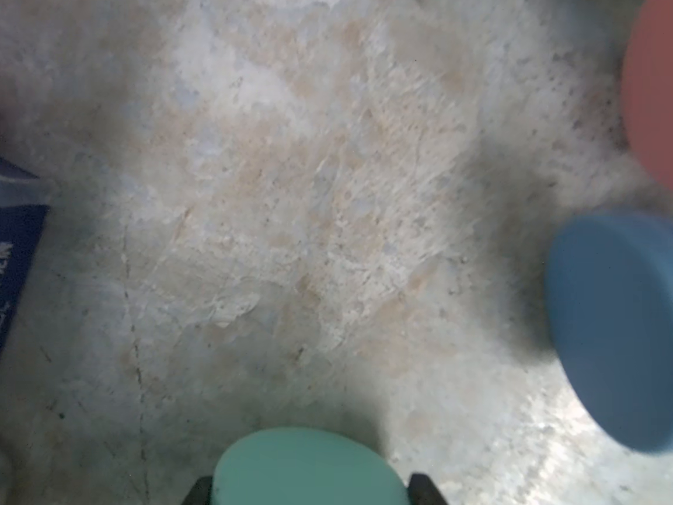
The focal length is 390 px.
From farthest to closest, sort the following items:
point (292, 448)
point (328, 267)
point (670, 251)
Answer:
point (328, 267)
point (292, 448)
point (670, 251)

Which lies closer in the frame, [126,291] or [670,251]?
[670,251]

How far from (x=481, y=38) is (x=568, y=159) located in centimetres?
3.6

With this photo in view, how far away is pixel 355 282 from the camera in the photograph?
0.359ft

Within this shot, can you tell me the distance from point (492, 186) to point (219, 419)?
9.9 cm

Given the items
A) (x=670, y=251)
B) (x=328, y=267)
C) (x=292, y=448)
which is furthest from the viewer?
(x=328, y=267)

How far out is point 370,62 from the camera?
0.105 meters

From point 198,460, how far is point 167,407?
0.059ft

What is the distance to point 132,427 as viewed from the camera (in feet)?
0.377

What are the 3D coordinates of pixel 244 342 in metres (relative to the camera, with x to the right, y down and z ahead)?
(-0.027, 0.025, 0.112)

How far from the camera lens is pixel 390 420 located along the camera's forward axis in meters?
0.112

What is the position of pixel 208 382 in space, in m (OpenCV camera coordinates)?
(-0.039, 0.036, 0.113)

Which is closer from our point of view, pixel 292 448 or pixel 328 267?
pixel 292 448

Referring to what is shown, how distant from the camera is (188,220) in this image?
110 mm

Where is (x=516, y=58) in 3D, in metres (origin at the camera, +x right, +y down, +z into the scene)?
(0.045, -0.046, 0.104)

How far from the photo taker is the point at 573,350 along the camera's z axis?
0.298 ft

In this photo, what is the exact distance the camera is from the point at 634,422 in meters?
0.076

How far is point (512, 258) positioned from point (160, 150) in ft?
0.330

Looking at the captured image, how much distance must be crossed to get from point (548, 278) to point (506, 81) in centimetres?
4.8

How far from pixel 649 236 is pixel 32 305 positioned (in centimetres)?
15.3

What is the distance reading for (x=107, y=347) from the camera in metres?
0.113

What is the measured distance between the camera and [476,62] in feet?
0.342

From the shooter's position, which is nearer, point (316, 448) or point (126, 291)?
point (316, 448)
